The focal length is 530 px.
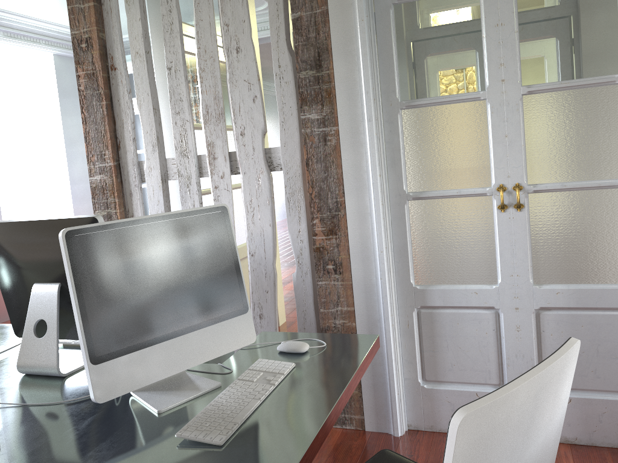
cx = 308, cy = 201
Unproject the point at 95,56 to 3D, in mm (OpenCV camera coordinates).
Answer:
(-1142, -775, 2860)

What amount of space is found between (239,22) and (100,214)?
130 centimetres

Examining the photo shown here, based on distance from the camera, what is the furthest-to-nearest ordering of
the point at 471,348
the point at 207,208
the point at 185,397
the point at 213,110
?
the point at 213,110 → the point at 471,348 → the point at 207,208 → the point at 185,397

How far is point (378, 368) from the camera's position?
8.24ft

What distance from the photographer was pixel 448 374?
246cm

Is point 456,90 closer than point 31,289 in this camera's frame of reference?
No

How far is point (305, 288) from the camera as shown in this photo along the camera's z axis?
2.64 meters

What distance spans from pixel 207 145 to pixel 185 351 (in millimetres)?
1507

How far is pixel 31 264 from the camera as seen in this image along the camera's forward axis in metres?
1.69

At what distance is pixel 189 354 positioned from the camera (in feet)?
4.63

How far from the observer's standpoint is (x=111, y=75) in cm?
289

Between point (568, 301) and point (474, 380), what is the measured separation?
55cm

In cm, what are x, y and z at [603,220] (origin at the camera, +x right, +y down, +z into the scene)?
(120, 8, 218)

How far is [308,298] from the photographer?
2641 mm

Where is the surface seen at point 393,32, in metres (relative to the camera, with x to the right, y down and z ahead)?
(0.38, -0.75, 2.37)

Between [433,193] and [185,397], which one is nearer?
[185,397]

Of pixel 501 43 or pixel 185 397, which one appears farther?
pixel 501 43

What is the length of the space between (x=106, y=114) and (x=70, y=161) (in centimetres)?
380

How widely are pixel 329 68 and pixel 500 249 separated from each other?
3.61 ft

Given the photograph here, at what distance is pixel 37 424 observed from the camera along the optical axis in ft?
4.35

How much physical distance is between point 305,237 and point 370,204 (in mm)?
381

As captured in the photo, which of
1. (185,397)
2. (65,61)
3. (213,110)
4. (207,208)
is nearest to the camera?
(185,397)

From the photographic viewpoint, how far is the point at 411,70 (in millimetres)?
2368
